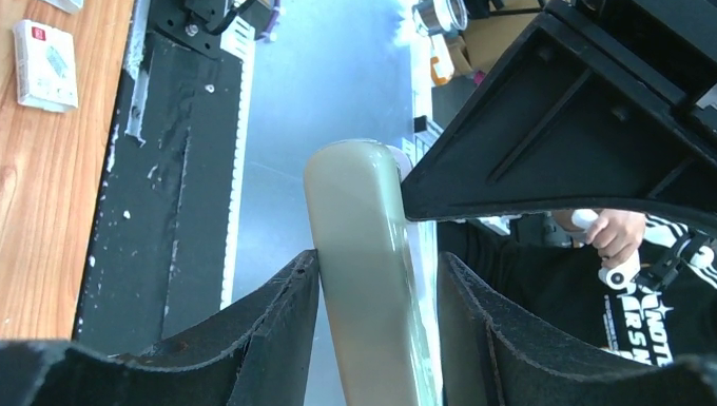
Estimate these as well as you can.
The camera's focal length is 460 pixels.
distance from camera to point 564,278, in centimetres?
It's about 100.5 cm away.
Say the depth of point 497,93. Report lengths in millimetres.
I'd estimate 151 mm.
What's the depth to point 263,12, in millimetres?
Roughly 529 mm from the viewpoint.
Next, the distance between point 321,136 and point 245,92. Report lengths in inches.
Roughly 5.0 in.
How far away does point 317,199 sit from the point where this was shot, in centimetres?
Approximately 14.1 cm.
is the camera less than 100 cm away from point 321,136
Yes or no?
yes
